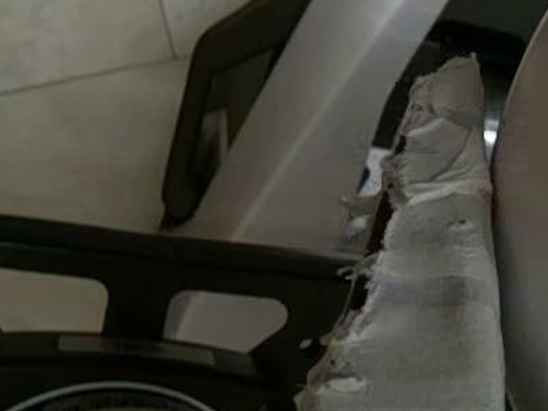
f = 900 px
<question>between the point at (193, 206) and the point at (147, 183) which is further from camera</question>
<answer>The point at (147, 183)</answer>
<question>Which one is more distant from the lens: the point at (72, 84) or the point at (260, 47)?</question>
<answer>The point at (72, 84)</answer>
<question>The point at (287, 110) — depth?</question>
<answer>665 mm</answer>
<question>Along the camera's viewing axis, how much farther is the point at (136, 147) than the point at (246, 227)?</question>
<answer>214 mm</answer>
